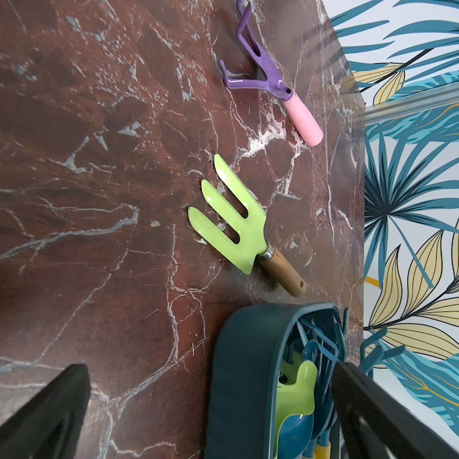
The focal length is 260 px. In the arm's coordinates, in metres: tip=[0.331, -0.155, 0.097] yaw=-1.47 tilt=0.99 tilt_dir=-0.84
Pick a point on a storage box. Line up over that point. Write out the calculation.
Storage box: at (240, 378)
Spot straight below the gripper: (100, 328)
Error right in the picture ≈ 0.084 m
Error up in the picture ≈ -0.046 m
Picture right, in the arm's axes = (cos(yaw), sin(yaw)) = (cos(-1.47), sin(-1.47)) = (0.101, -0.995)
Picture up, in the arm's axes = (-sin(yaw), cos(yaw)) = (0.995, 0.101)
Move = error right · picture right + error up · picture up = 0.084 · (0.101, -0.995) + (-0.046) · (0.995, 0.101) = (-0.037, -0.088) m
Target = tip + move = (0.331, -0.155) + (-0.037, -0.088) = (0.294, -0.243) m
Length of the move = √((-0.037)² + (-0.088)²) = 0.095 m
Lined up already (within 0.02 m)? 0.095 ≥ 0.02, so no
